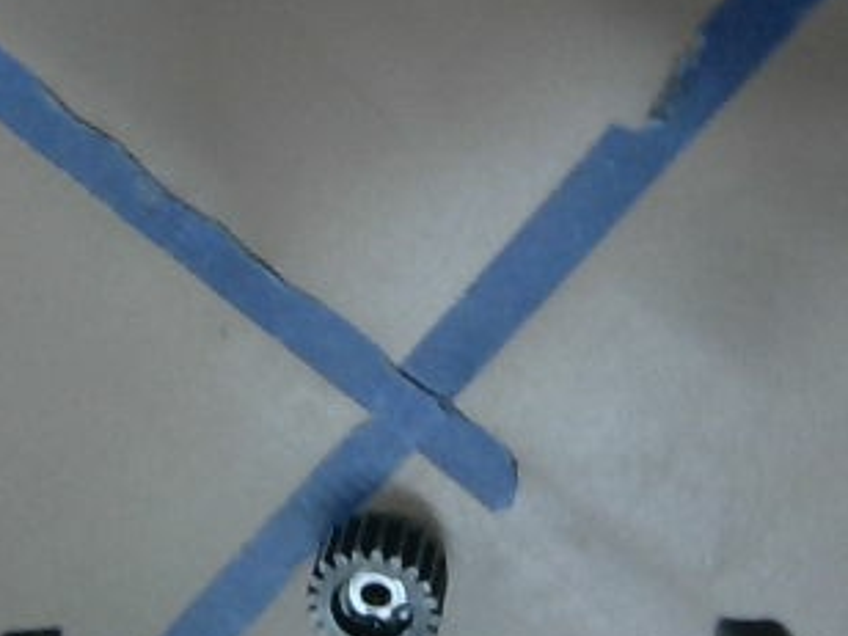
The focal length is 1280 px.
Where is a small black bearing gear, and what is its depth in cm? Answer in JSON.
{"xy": [378, 585], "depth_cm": 22.9}
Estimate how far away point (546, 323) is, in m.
0.212
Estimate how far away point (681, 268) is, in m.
0.205
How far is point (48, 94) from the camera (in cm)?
21.9
